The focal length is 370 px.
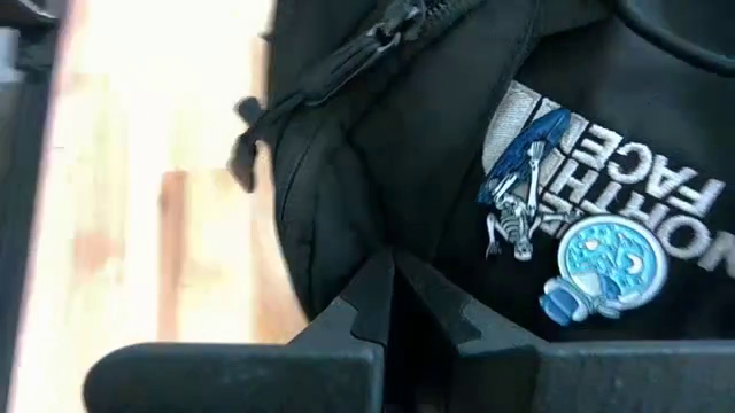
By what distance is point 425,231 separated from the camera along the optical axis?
0.350 ft

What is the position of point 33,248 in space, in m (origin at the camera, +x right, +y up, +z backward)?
(-0.169, -0.021, -0.188)

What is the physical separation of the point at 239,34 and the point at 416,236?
0.177 meters

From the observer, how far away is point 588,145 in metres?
0.091

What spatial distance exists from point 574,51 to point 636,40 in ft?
0.046

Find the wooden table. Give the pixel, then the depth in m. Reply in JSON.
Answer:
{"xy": [149, 207], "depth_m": 0.193}

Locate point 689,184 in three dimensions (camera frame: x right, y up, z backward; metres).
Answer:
(0.073, 0.005, -0.083)

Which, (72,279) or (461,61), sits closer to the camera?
(461,61)

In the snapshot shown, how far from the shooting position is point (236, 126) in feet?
0.666

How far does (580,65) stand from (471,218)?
0.156 ft

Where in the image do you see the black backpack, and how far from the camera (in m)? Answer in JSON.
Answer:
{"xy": [379, 161], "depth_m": 0.111}

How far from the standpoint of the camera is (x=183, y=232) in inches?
7.48

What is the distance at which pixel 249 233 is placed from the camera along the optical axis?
0.190m

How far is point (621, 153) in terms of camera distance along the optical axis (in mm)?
89

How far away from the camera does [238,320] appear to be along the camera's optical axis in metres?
0.180

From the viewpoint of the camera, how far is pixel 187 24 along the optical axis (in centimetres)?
21.6

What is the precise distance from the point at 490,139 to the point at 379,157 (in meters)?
0.032

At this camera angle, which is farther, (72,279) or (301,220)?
(72,279)
